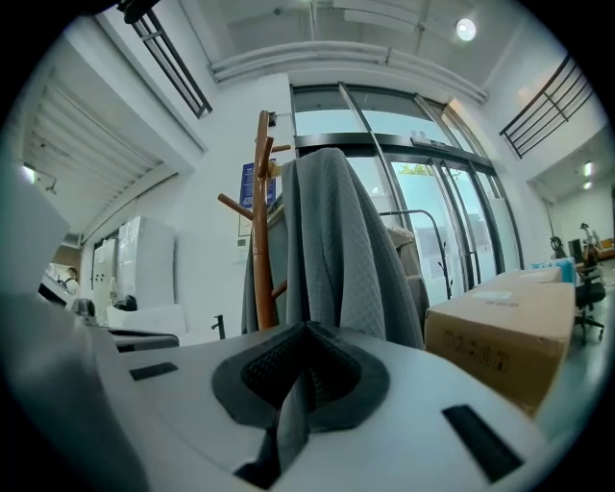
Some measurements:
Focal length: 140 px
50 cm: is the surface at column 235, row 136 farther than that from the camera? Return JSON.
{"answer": true}
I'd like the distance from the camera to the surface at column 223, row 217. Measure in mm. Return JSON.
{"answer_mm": 1047}
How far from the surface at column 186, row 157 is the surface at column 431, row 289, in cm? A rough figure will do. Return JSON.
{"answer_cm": 275}
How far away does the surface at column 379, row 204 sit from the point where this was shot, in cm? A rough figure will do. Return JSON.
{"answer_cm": 135}
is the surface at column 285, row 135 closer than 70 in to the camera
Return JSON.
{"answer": true}
